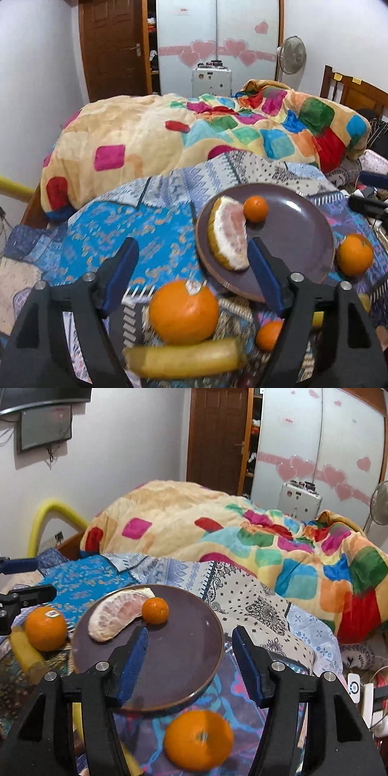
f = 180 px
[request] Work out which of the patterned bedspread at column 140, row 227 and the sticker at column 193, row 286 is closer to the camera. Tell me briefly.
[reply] The sticker is nearer.
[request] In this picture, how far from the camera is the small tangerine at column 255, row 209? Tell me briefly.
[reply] Looks like 23.8 centimetres.
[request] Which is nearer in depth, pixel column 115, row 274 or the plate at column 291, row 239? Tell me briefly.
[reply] Pixel column 115, row 274 is nearer the lens.
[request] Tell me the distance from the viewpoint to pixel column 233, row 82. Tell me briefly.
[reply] 173.9 centimetres or so.
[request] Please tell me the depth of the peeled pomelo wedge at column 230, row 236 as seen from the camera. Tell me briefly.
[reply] About 21.0 centimetres from the camera.
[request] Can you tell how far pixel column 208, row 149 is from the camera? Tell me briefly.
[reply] Depth: 43.4 centimetres.
